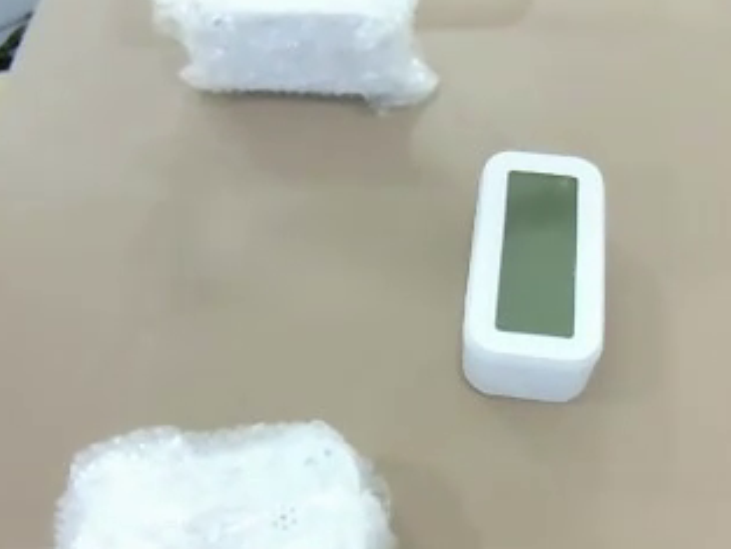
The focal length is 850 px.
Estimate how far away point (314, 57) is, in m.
0.529
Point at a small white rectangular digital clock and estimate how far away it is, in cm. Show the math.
Position in the image: (535, 276)
Endpoints: (470, 271), (603, 282)
Span in the image = √((603 − 470)² + (282 − 271)²) = 133 px
Actual span ≈ 7.0 cm
Depth = focal length × actual span / span in the image = 850 × 7.0 / 133 = 44.7 cm
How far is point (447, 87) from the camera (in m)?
0.558
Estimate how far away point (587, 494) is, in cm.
42.1
